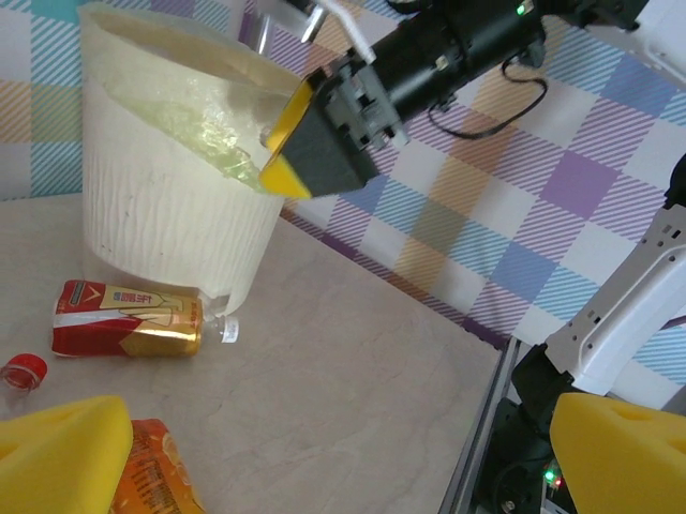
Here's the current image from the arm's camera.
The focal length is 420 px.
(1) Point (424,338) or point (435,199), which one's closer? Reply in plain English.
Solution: Point (424,338) is closer.
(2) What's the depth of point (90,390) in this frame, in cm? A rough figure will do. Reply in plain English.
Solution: Its depth is about 40 cm.
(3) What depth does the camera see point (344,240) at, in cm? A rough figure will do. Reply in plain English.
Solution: The camera is 93 cm from point (344,240).
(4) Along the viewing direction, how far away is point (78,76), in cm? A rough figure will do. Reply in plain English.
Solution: 63 cm, roughly.
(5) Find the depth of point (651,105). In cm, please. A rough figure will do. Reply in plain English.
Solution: 62 cm from the camera.
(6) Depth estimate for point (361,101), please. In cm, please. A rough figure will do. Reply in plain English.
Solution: I'd say 25 cm.
